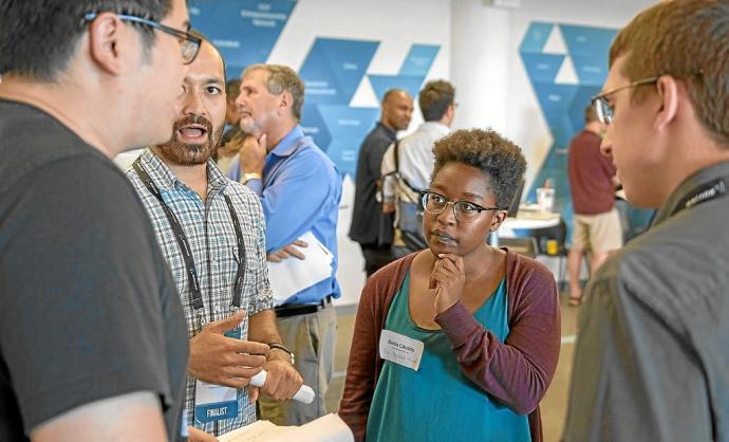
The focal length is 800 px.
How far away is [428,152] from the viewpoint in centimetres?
500

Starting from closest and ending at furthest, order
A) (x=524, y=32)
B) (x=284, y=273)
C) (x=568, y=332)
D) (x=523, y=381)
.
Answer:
(x=523, y=381)
(x=284, y=273)
(x=568, y=332)
(x=524, y=32)

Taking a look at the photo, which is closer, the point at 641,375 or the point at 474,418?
the point at 641,375

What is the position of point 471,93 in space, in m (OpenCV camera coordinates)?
(0.96, -1.14, 7.15)

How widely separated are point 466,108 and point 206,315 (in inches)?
220

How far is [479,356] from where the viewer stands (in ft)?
5.54

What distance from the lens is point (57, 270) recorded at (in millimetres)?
764

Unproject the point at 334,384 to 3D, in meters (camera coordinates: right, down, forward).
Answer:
(-0.19, 1.02, 5.00)

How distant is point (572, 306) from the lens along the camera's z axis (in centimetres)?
734

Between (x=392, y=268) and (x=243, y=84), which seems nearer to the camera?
(x=392, y=268)

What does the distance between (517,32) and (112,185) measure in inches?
293

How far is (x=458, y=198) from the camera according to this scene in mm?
1978

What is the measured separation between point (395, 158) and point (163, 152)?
3234 mm

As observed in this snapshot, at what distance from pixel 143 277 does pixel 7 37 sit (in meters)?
0.33

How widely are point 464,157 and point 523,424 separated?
0.65 metres

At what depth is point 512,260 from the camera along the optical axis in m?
1.89

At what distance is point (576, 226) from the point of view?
757 cm

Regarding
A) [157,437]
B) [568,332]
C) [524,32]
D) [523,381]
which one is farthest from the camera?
[524,32]

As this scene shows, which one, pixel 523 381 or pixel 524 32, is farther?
pixel 524 32

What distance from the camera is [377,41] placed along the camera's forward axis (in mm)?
7039

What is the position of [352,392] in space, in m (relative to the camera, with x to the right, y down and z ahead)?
(-0.03, 0.42, 1.94)

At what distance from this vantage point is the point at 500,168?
1.99m

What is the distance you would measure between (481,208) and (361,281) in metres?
5.16
